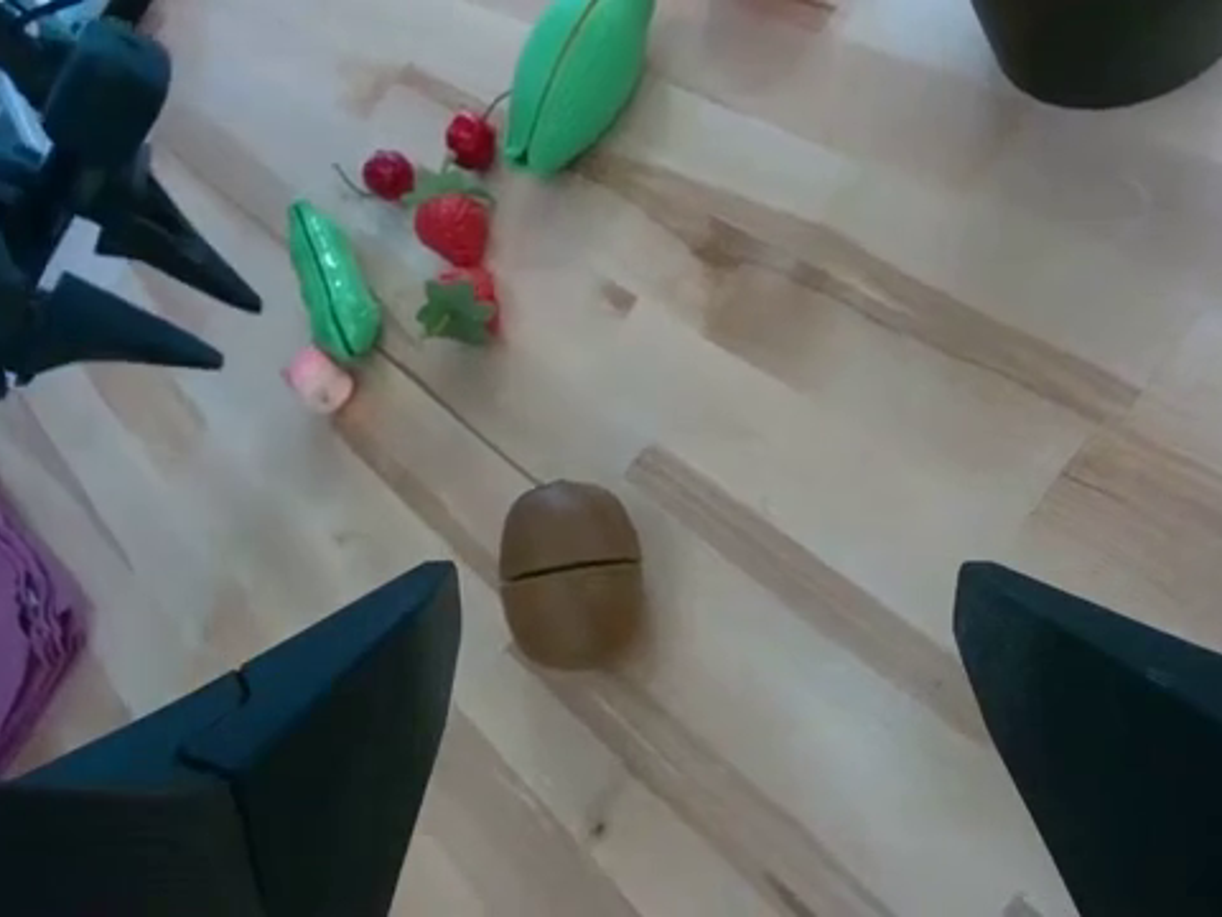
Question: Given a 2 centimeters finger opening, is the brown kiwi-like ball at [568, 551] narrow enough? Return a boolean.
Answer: false

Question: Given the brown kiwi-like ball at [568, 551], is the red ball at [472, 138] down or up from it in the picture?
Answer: up

